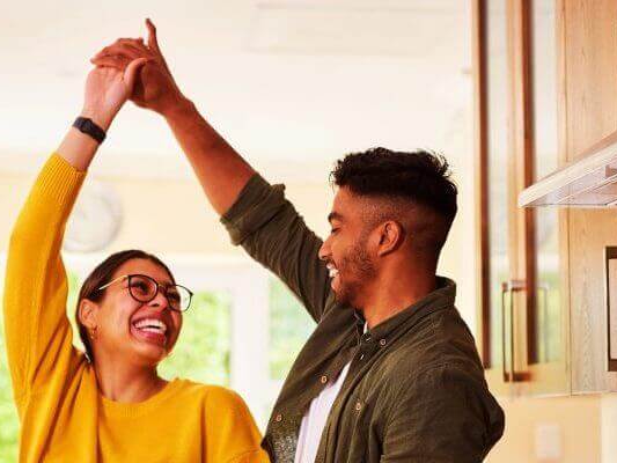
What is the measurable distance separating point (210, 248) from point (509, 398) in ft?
13.6

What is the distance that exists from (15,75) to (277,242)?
108 inches

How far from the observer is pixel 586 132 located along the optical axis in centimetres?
192

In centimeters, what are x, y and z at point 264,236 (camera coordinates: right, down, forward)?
(-8, 1, 226)

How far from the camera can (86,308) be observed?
7.45 feet

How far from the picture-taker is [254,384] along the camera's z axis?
6880 millimetres

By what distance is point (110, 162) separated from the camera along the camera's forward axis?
6379 millimetres

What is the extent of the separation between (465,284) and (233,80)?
5.15ft

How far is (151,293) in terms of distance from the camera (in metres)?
2.21

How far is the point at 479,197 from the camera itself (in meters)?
2.77

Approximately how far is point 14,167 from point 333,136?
1.79 m

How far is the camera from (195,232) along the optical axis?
6.56 m

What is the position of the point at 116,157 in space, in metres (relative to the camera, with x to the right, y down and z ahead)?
(-1.04, -0.40, 6.36)

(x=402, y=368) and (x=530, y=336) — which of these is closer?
(x=402, y=368)

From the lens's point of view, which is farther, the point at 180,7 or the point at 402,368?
the point at 180,7

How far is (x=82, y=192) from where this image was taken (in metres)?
6.29

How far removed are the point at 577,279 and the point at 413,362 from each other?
1.70 feet

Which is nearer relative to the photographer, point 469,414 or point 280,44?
point 469,414

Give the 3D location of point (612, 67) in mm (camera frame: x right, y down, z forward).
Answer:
(465, -250, 1788)

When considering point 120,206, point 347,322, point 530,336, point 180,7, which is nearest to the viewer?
point 347,322

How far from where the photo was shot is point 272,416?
78.0 inches

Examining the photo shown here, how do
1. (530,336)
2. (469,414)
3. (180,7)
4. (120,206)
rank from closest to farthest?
1. (469,414)
2. (530,336)
3. (180,7)
4. (120,206)

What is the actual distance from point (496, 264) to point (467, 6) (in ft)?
4.24
